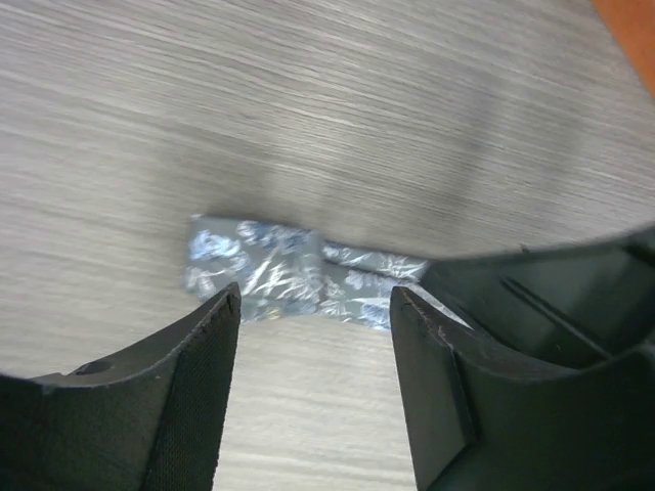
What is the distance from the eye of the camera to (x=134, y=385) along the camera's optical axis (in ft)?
0.205

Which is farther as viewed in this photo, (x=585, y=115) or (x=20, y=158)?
(x=585, y=115)

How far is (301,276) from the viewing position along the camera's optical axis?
0.218 metres

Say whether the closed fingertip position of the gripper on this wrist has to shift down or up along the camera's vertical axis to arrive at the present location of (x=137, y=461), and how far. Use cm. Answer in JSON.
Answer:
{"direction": "down", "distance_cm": 1.7}

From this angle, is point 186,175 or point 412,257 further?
point 412,257

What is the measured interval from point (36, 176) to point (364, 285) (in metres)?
0.207

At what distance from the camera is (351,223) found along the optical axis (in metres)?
0.268

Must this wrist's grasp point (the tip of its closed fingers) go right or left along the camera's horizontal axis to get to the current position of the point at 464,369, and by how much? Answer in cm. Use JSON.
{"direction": "right", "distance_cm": 3.0}

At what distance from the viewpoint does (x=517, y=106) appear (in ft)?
0.922

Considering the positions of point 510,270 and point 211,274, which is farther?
point 211,274

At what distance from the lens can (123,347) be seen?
24.8 centimetres

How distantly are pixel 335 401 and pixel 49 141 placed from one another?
0.241 meters

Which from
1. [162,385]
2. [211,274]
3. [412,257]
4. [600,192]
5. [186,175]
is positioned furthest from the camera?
[600,192]

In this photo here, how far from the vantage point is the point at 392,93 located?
26.5 cm

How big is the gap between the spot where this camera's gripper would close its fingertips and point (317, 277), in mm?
73

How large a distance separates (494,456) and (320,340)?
209 mm

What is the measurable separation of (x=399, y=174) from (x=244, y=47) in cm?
12.7

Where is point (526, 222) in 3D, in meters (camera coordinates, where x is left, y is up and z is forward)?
(-0.144, 0.018, 0.290)

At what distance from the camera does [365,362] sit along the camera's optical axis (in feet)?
0.912

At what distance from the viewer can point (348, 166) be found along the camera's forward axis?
264 millimetres

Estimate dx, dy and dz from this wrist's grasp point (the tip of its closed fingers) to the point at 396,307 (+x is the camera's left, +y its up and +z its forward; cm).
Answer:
(-2.6, -0.2, -1.2)

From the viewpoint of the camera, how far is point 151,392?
0.221 feet

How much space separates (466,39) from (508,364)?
0.853ft

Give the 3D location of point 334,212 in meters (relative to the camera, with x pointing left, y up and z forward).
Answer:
(-0.004, 0.023, 0.265)

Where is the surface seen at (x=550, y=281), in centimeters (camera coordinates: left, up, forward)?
(-8.5, -1.3, 15.2)

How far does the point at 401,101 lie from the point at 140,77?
0.163m

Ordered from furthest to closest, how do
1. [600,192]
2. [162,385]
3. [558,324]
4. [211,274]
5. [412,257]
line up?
[600,192], [412,257], [211,274], [558,324], [162,385]
